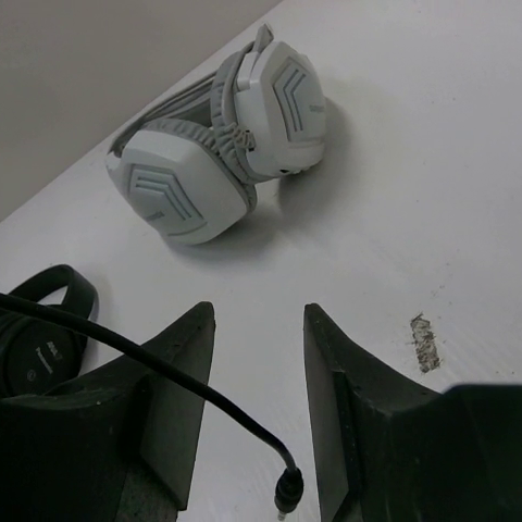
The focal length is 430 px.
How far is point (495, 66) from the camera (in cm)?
30.8
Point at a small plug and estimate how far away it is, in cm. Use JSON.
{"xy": [289, 486], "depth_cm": 19.4}
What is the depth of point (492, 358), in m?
0.189
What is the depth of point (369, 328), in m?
0.228
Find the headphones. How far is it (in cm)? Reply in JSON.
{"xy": [246, 125], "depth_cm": 25.8}
